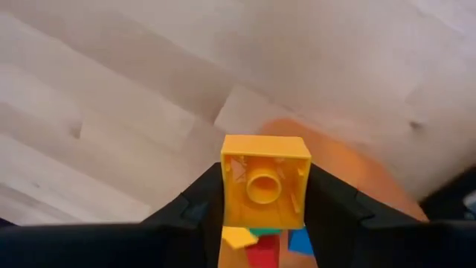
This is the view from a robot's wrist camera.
| true width of the small yellow block at <265, 160> (cm) | 3.0 |
| the small yellow block at <265, 160> depth (cm) | 8.8 |
